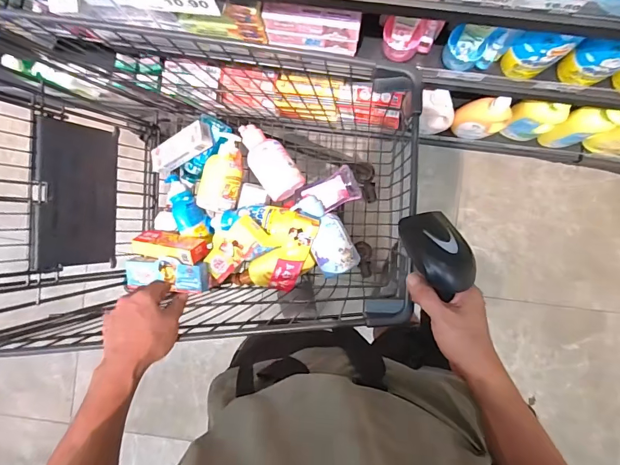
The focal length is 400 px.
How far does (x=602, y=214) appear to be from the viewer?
1183mm

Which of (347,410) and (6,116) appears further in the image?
(6,116)

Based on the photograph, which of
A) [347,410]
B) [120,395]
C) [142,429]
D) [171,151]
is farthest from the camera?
[142,429]

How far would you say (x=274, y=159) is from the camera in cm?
80.2

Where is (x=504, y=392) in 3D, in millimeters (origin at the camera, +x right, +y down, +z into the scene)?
(195, 161, 392)

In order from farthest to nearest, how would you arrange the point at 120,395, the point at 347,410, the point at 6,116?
1. the point at 6,116
2. the point at 120,395
3. the point at 347,410

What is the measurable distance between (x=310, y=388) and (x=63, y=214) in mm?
567

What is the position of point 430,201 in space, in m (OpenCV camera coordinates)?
(0.362, -0.094, 1.180)

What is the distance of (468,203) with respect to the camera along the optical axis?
124.5 centimetres

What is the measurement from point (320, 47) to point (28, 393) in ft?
5.177

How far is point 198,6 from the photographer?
621mm

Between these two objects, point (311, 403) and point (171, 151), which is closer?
point (311, 403)

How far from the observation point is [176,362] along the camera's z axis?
1330 mm

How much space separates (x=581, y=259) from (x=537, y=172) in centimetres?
31.1

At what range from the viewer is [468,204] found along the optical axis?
1.245 meters

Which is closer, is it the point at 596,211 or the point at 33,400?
the point at 596,211

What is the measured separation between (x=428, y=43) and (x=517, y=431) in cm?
66.4

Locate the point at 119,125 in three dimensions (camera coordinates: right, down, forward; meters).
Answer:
(-0.378, -0.213, 0.808)

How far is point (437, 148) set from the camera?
3.678ft

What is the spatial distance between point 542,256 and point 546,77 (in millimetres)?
648

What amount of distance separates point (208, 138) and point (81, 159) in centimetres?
23.2

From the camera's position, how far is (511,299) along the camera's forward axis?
1257 millimetres

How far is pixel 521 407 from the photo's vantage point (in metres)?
0.384
